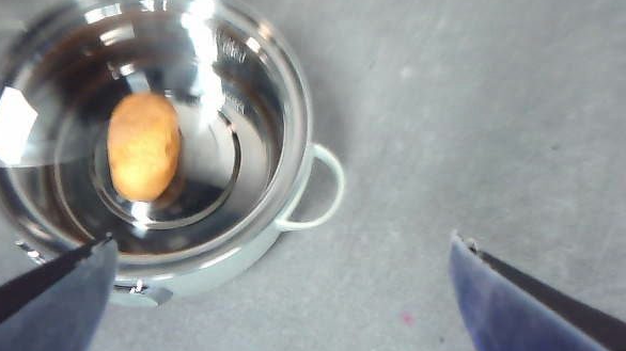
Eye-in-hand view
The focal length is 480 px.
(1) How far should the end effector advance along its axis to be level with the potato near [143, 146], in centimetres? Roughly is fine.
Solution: 24 centimetres
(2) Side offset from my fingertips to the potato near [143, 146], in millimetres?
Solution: left: 116 millimetres
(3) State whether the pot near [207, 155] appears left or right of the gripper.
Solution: left
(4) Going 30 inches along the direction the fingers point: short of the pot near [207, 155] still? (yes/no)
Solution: no
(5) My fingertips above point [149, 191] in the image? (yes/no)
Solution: no
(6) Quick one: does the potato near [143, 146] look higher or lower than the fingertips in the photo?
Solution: higher
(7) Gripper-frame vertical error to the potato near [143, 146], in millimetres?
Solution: down: 57 millimetres
